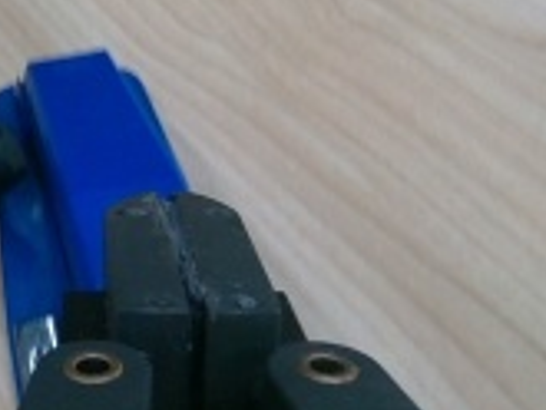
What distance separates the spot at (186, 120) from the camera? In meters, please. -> The spot at (186, 120) sits about 0.225 meters away.
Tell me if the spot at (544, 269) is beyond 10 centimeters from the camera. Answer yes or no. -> Yes.
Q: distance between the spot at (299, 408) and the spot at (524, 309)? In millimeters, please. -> Approximately 149 millimeters.
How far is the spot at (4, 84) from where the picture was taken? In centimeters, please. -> Its depth is about 22.3 centimeters.
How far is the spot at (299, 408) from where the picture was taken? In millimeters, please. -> Depth: 67 millimeters.
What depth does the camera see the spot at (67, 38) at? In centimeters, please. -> 24.0 centimeters.
